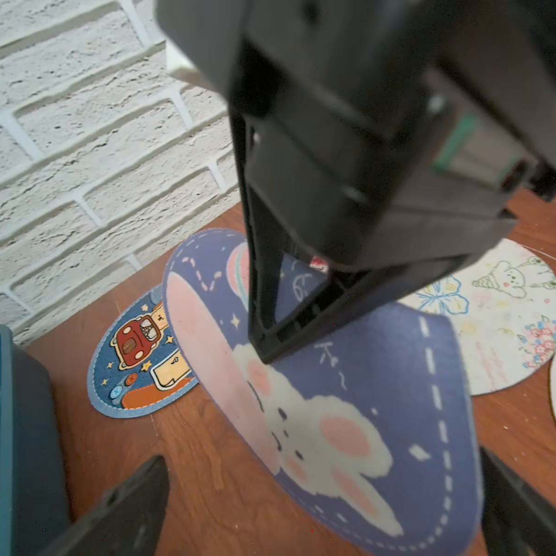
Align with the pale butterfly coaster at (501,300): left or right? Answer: Right
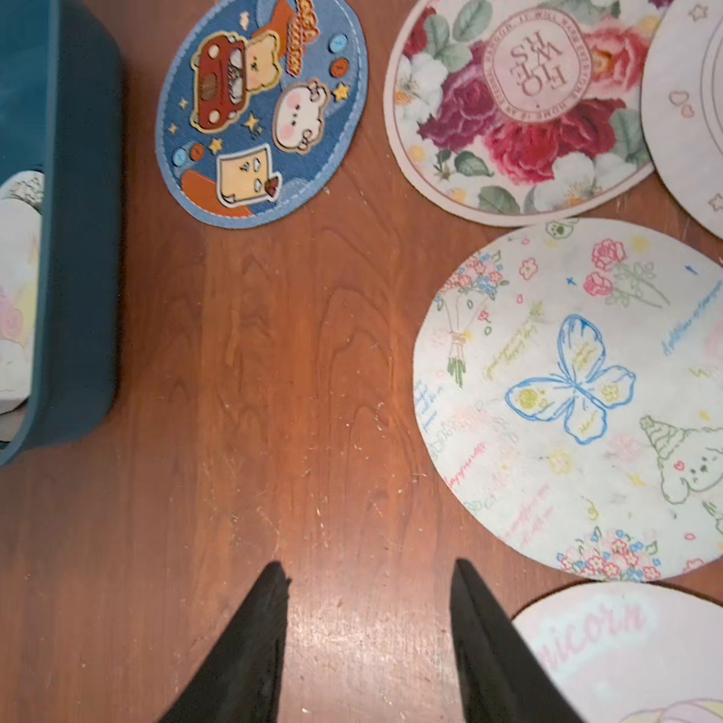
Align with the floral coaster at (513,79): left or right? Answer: Right
